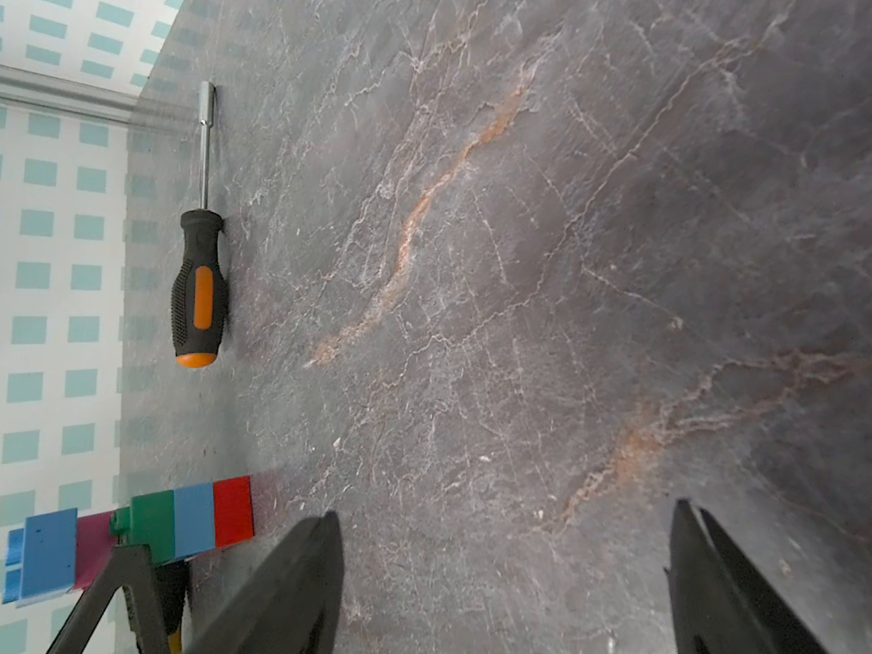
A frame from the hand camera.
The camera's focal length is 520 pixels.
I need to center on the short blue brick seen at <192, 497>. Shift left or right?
left

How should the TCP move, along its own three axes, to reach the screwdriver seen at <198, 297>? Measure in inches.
7.6 left; 3.2 down; 8.9 forward

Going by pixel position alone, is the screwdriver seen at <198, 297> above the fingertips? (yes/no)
yes

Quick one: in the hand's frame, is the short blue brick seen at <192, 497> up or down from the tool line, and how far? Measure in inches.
5.6 down

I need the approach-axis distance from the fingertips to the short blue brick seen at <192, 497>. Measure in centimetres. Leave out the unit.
13.2

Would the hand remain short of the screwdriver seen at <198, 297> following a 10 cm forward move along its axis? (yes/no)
yes

